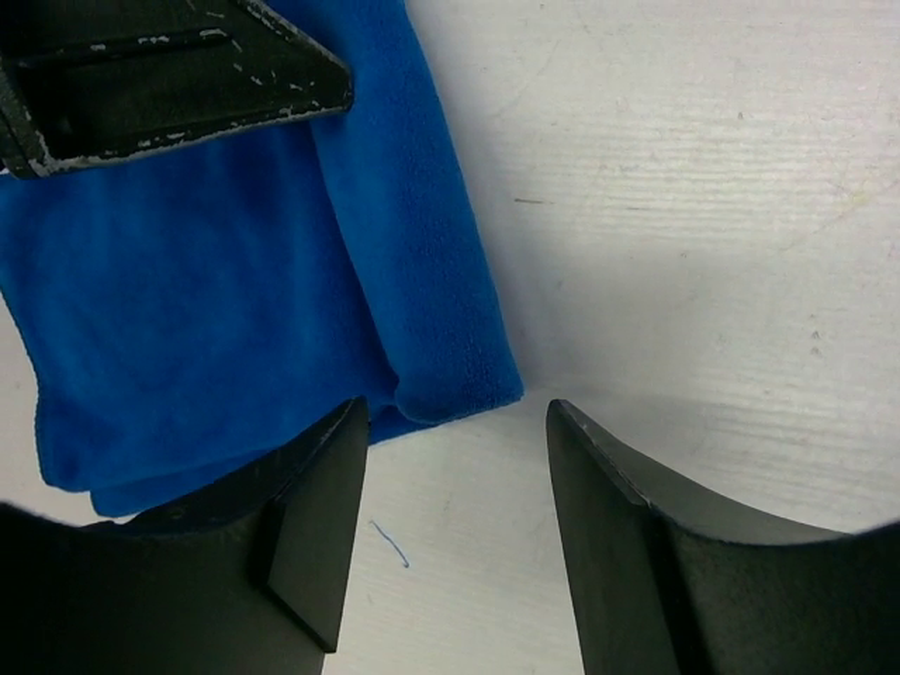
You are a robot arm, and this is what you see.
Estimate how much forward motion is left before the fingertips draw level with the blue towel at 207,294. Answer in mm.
70 millimetres
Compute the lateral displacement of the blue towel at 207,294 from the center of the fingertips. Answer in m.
0.097 metres to the left
